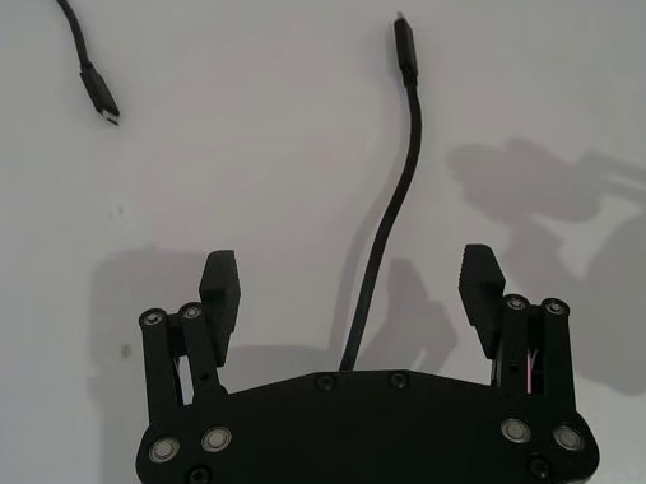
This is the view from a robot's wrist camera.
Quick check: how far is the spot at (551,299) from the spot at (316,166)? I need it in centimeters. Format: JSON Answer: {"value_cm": 12.0}
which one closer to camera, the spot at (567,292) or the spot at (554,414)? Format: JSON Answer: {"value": "spot at (554,414)"}
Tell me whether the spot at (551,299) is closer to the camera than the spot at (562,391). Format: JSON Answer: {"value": false}
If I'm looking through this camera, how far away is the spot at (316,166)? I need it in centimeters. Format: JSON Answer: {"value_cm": 23.0}
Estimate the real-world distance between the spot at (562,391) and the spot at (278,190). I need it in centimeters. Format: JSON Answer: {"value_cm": 14.2}
